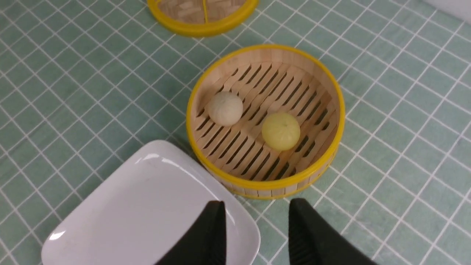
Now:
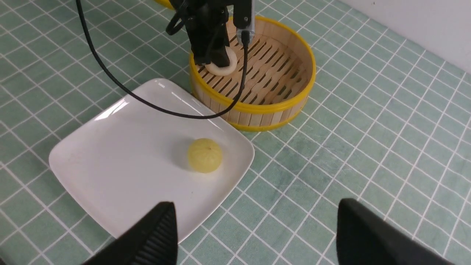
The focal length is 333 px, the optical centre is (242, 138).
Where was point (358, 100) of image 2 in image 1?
[409, 145]
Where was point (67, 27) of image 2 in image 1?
[71, 75]
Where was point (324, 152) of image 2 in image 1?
[356, 228]
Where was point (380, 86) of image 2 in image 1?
[444, 120]
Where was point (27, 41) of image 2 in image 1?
[33, 98]
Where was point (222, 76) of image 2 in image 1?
[230, 128]
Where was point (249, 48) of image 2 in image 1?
[265, 85]
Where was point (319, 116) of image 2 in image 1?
[354, 172]
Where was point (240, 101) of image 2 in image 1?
[246, 167]
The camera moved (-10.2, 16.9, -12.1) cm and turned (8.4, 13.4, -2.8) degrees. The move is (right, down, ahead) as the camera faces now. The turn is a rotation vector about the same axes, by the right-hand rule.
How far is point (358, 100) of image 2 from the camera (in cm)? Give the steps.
Match in image 1: (409, 145)
Lens distortion: small
With the camera's turn undone = (409, 145) rotated by (-8.4, -13.4, 2.8) degrees = (320, 198)
Parallax in y = 198 - 100 = 98 px
Pixels from centre = 198 - 138 = 60 px
Depth = (focal length * move down - pixels from centre * move ahead) / parallax = (333 * 16.9 - 60 * (-12.1)) / 98 = (5627.7 - (-726)) / 98 = 6353.7 / 98 = 64.8 cm
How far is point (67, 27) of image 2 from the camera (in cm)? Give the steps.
Match in image 1: (71, 75)
Lens distortion: small
With the camera's turn undone = (71, 75) rotated by (-8.4, -13.4, 2.8) degrees = (-35, 107)
Parallax in x = -35 - 67 = -102 px
Pixels from centre = -35 - 242 = -277 px
Depth = (focal length * move right - pixels from centre * move ahead) / parallax = (333 * (-10.2) - (-277) * (-12.1)) / (-102) = (-3396.6 - 3351.7) / (-102) = -6748.3 / (-102) = 66.2 cm
